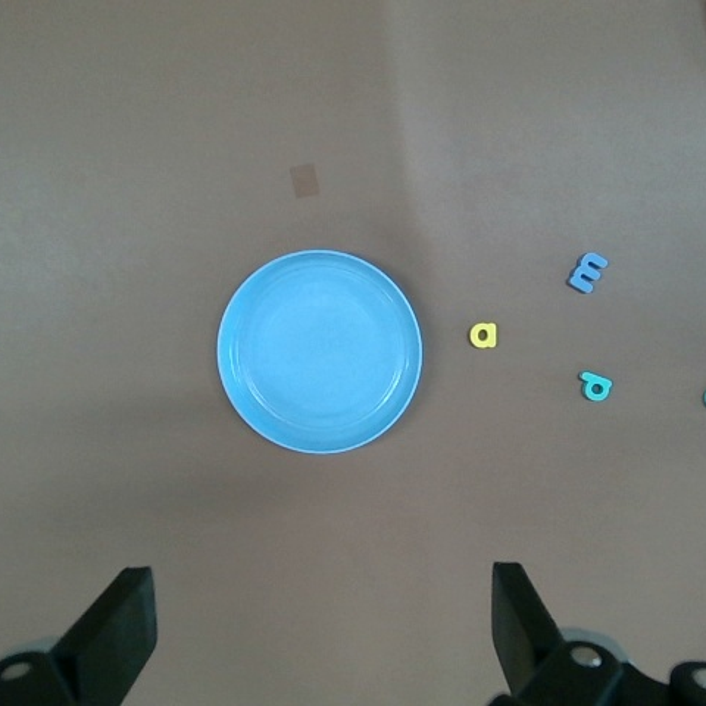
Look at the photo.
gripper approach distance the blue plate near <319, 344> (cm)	40.9
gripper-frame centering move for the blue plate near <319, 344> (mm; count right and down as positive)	[-32, -41]
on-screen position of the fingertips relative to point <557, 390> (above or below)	below
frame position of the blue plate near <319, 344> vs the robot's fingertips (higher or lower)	higher
